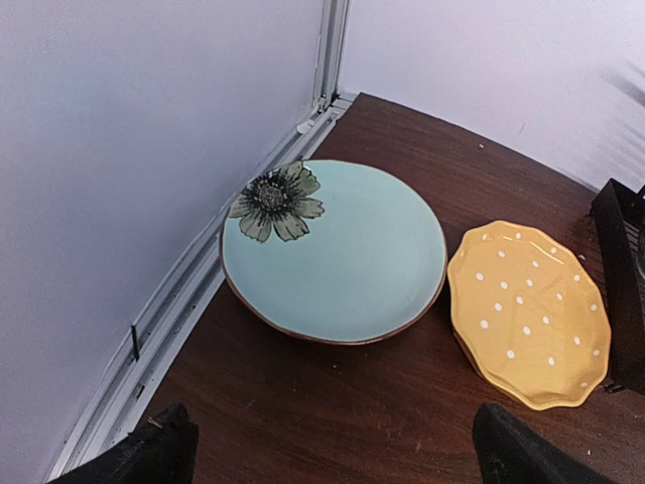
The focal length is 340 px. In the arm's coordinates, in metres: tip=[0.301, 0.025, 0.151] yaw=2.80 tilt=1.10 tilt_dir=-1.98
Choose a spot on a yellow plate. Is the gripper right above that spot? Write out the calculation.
Yellow plate: at (531, 325)
Going straight down, the gripper lands at: (307, 453)
Offset right in the image: about 0.200 m
Offset up in the image: about 0.100 m
Image right, in the arm's axes = (cos(yaw), sin(yaw)) = (cos(2.80), sin(2.80)) = (-0.942, 0.335)
Image up, in the arm's axes = (-sin(yaw), cos(yaw)) = (-0.335, -0.942)
Move = offset right * image right + offset up * image up = 0.200 * (-0.942, 0.335) + 0.100 * (-0.335, -0.942) = (-0.222, -0.027) m
Goal = tip + move = (0.301, 0.025) + (-0.222, -0.027) = (0.079, -0.002) m
Distance to move = sqrt((-0.222)^2 + (-0.027)^2) = 0.224 m
Lined up (within 0.02 m)? 0.224 >= 0.02, so no
